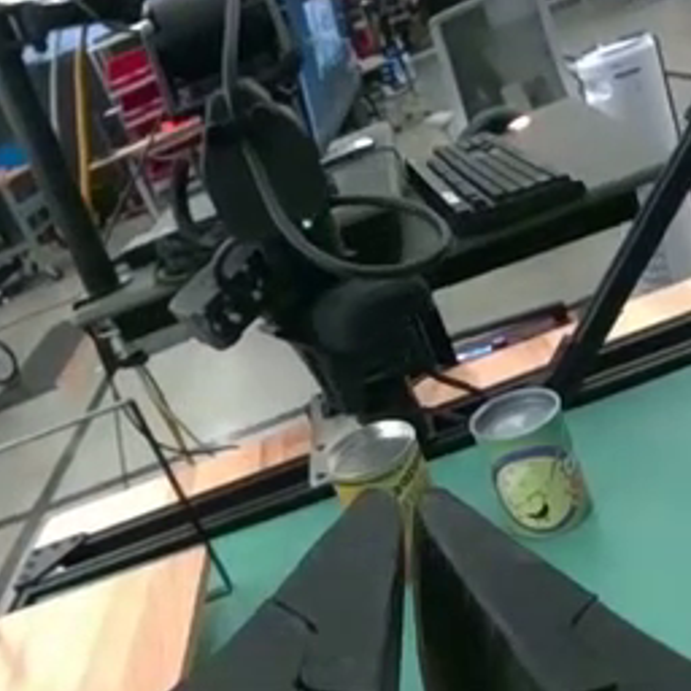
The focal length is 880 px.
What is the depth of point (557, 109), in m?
1.444
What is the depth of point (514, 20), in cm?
323.3
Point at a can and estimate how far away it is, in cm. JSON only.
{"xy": [519, 430], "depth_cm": 59.0}
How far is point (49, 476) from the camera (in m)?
3.367
